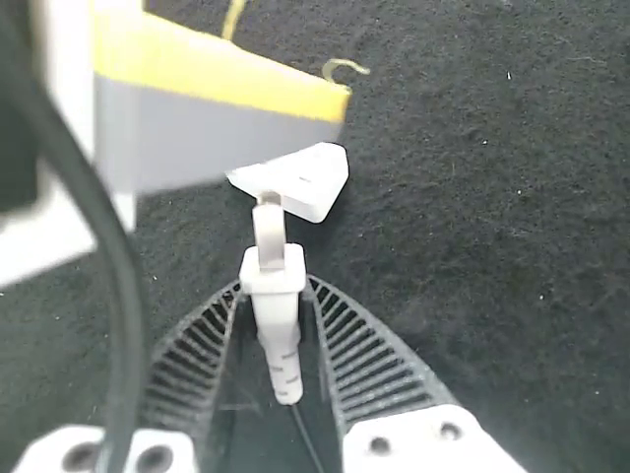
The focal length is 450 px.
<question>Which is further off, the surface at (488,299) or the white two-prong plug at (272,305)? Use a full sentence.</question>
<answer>Of the pair the surface at (488,299) and the white two-prong plug at (272,305), the one farther out is the surface at (488,299).</answer>
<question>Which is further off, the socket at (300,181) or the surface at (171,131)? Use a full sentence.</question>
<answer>Of the pair the socket at (300,181) and the surface at (171,131), the one farther out is the socket at (300,181).</answer>
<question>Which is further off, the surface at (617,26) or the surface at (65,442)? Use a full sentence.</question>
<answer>Of the pair the surface at (617,26) and the surface at (65,442), the one farther out is the surface at (617,26).</answer>
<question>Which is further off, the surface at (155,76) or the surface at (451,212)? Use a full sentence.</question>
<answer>Of the pair the surface at (155,76) and the surface at (451,212), the one farther out is the surface at (451,212).</answer>
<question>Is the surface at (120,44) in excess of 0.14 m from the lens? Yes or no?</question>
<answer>No.</answer>
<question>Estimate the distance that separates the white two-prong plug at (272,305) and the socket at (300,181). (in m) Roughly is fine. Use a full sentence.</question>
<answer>The socket at (300,181) lies at a distance from the white two-prong plug at (272,305) of about 0.08 m.</answer>
